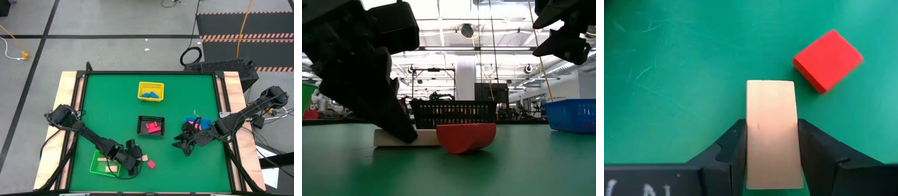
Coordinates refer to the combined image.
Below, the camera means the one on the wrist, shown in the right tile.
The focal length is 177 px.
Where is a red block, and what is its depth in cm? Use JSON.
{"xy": [828, 60], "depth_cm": 10.2}
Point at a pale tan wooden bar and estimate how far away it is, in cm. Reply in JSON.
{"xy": [770, 103], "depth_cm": 9.6}
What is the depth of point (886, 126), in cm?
11.1
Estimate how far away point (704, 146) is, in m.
0.10
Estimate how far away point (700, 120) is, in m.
0.10
